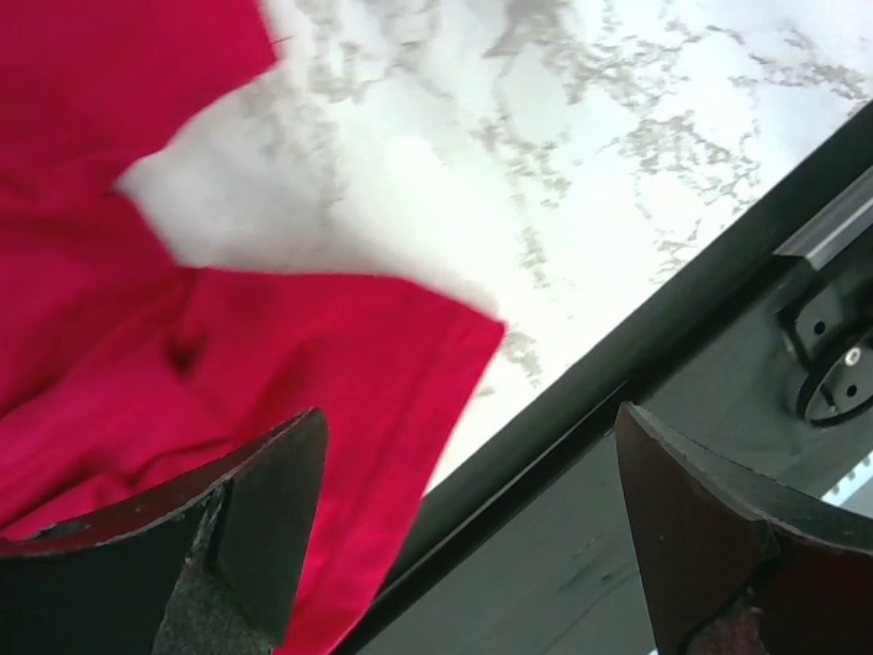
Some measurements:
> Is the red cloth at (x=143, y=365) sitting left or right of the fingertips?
left
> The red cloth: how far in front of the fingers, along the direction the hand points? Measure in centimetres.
3.1
